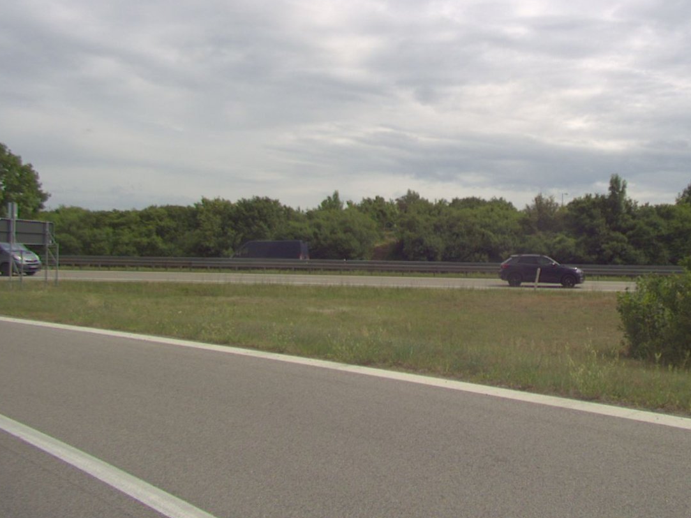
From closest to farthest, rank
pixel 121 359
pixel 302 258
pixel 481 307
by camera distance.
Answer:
pixel 121 359, pixel 481 307, pixel 302 258

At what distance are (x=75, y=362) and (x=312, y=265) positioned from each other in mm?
31729

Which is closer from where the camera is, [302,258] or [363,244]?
[302,258]

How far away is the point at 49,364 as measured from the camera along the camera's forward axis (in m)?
9.28

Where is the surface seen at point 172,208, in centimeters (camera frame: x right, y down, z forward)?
(-1842, -539, 7274)

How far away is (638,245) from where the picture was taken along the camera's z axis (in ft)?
181

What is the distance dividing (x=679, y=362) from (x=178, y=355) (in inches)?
380

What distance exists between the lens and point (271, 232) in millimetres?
65036

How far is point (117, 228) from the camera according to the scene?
227ft

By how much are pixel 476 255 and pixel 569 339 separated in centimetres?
4172

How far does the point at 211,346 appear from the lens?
1055 cm

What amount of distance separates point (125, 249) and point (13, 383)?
59.1 m

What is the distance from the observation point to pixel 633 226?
55601 mm

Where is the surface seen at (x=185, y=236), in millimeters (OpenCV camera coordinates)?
(-15567, -2235, 66138)

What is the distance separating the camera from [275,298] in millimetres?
26785

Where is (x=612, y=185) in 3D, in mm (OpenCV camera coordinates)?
(25393, -6775, 57547)

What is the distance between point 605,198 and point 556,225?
17.6 feet

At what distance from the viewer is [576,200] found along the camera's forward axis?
60.4 m

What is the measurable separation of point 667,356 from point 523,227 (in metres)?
47.9

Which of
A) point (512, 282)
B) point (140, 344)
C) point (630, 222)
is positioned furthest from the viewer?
point (630, 222)

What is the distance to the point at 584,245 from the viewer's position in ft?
182

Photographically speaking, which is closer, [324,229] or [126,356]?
[126,356]

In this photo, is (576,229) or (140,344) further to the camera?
(576,229)
